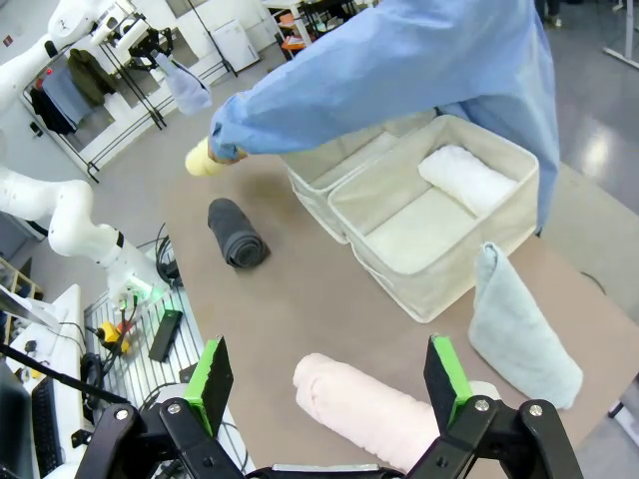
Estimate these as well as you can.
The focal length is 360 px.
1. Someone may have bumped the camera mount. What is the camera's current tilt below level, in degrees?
About 47°.
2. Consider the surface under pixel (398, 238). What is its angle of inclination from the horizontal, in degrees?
About 1°.
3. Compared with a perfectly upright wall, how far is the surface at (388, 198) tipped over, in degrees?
About 3°.
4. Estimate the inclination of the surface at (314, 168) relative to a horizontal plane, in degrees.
About 87°.
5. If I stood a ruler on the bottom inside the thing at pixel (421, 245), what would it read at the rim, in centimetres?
About 13.4 centimeters.
